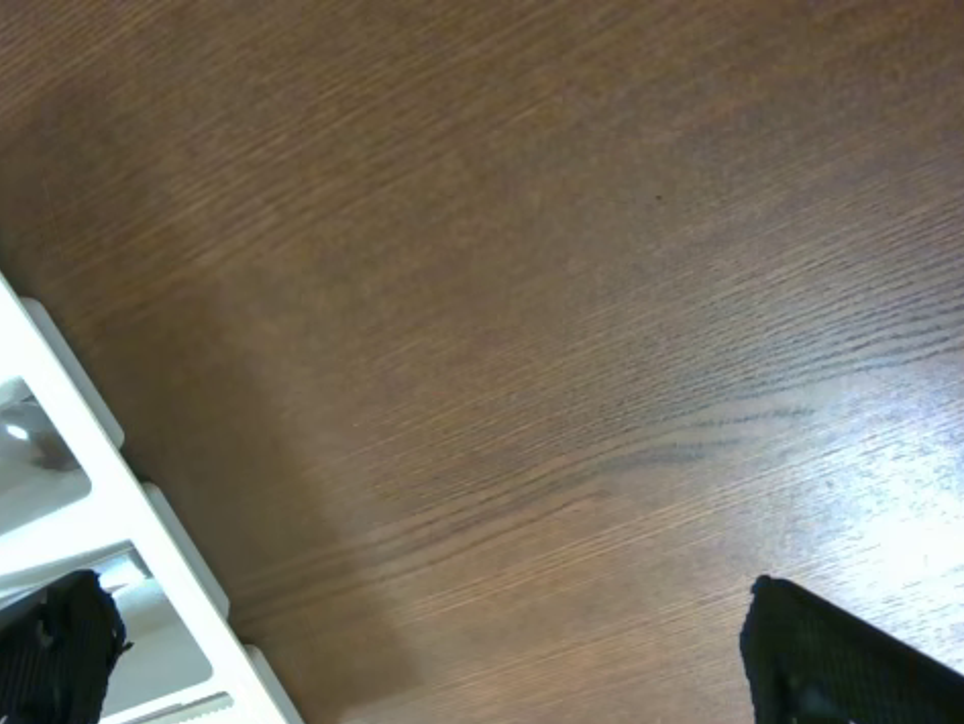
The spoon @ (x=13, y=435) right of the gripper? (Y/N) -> N.
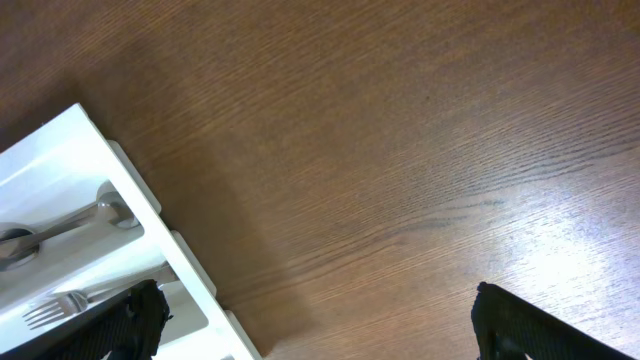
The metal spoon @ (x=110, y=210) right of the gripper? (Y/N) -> N.
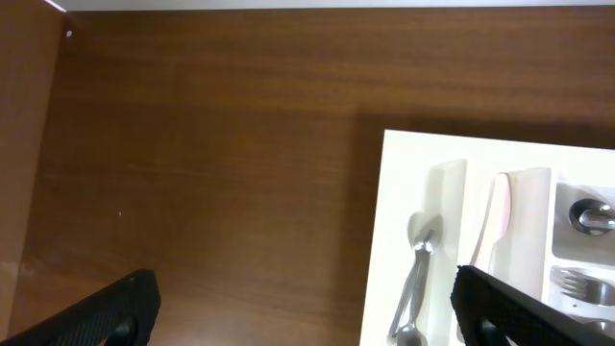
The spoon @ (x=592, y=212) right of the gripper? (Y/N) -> Y.
